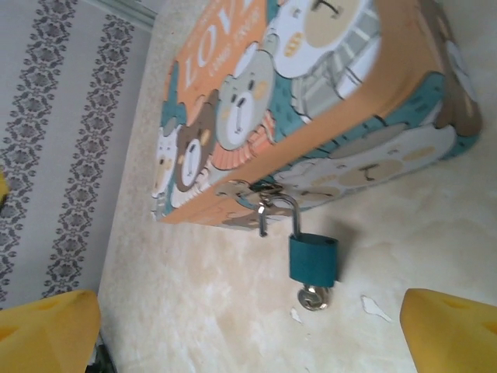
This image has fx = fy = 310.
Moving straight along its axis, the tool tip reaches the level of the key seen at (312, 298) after 5.3 centimetres.
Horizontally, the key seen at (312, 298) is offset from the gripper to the right.
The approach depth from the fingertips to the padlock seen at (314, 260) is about 5.2 centimetres.
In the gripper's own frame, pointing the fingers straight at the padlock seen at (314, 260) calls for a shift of 3.2 centimetres to the right and 2.5 centimetres down.
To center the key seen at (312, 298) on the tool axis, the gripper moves 3.4 centimetres to the right and 5.1 centimetres down.
